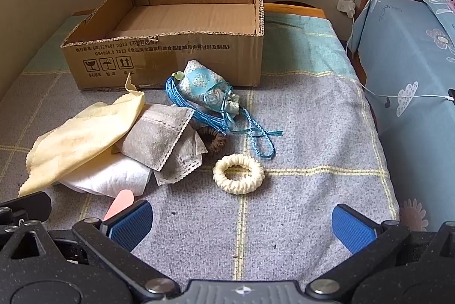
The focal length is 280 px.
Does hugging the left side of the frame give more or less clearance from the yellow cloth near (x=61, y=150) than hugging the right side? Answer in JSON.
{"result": "less"}

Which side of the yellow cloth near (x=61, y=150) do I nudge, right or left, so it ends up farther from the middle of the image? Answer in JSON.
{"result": "right"}

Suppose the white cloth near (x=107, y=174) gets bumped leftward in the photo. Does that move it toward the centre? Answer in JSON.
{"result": "no"}

